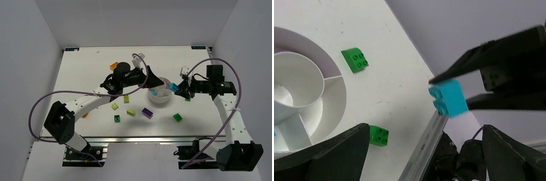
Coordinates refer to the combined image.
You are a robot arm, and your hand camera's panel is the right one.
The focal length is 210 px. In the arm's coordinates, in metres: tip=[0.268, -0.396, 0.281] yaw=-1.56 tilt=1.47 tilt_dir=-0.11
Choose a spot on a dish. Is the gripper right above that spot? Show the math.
Dish: pixel (340, 96)
Spot straight below the gripper: (288, 174)
Error right in the picture ≈ 0.007 m
Error up in the picture ≈ 0.099 m
Picture right, in the arm's axes = (cos(yaw), sin(yaw)) = (cos(-1.56), sin(-1.56)) = (0.011, -1.000)
Picture up, in the arm's axes = (-sin(yaw), cos(yaw)) = (1.000, 0.011)
Move = error right × picture right + error up × picture up = 0.007 × (0.011, -1.000) + 0.099 × (1.000, 0.011) = (0.099, -0.006) m
New position = tip + move = (0.268, -0.396) + (0.099, -0.006) = (0.367, -0.402) m
Length of the move = √(0.099² + (-0.006)²) = 0.099 m
Lined up (within 0.02 m)? 0.099 ≥ 0.02, so no
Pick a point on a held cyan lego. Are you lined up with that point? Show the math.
Held cyan lego: pixel (448, 97)
Spot straight below the gripper: (288, 174)
Error right in the picture ≈ 0.037 m
Error up in the picture ≈ 0.046 m
Picture right, in the arm's axes = (cos(yaw), sin(yaw)) = (cos(-1.56), sin(-1.56)) = (0.011, -1.000)
Picture up, in the arm's axes = (-sin(yaw), cos(yaw)) = (1.000, 0.011)
Move = error right × picture right + error up × picture up = 0.037 × (0.011, -1.000) + 0.046 × (1.000, 0.011) = (0.046, -0.036) m
New position = tip + move = (0.268, -0.396) + (0.046, -0.036) = (0.314, -0.432) m
Length of the move = √(0.046² + (-0.036)²) = 0.058 m
Lined up (within 0.02 m)? 0.058 ≥ 0.02, so no
